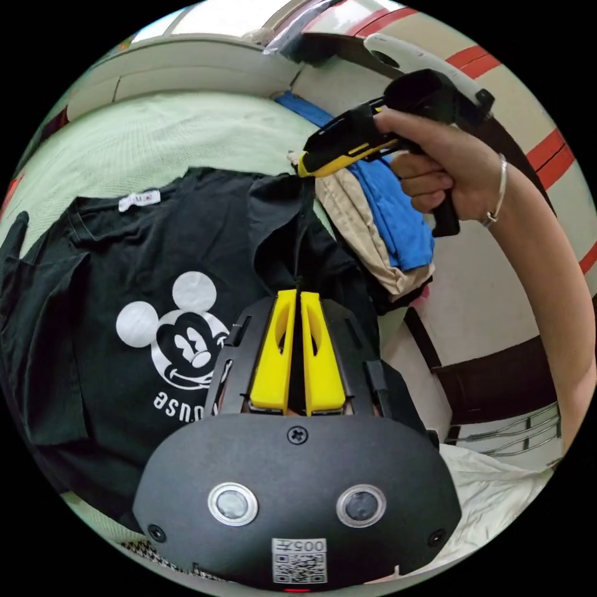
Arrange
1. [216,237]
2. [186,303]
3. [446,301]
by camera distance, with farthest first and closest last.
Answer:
[446,301], [216,237], [186,303]

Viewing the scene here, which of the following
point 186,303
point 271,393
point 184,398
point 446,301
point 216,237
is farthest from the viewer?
point 446,301

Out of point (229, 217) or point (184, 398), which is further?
point (229, 217)

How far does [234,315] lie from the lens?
20.1 centimetres

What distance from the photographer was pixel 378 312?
1.034 ft

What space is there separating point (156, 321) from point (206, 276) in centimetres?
8.2

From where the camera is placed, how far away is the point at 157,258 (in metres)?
0.171

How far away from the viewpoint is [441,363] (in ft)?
4.689

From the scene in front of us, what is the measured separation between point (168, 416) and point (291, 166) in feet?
1.769

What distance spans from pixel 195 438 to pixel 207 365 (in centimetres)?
14.1

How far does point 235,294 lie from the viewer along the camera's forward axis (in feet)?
0.695

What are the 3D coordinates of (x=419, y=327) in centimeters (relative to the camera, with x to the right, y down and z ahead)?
(111.3, 22.6, 143.7)

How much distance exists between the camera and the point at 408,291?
29.8 centimetres

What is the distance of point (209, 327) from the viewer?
18.5 cm

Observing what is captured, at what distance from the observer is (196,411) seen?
14.0cm

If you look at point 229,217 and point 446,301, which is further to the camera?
point 446,301

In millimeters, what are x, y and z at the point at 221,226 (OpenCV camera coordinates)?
(-119, -114, 230)

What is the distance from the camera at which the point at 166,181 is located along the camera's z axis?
0.668ft

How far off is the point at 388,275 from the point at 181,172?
1.395ft

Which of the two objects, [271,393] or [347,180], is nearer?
[271,393]

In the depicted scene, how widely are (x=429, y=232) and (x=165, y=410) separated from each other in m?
0.626

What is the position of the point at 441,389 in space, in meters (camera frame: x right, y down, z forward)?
(1.747, 1.074, 1.614)

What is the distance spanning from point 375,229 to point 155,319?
36.6 cm
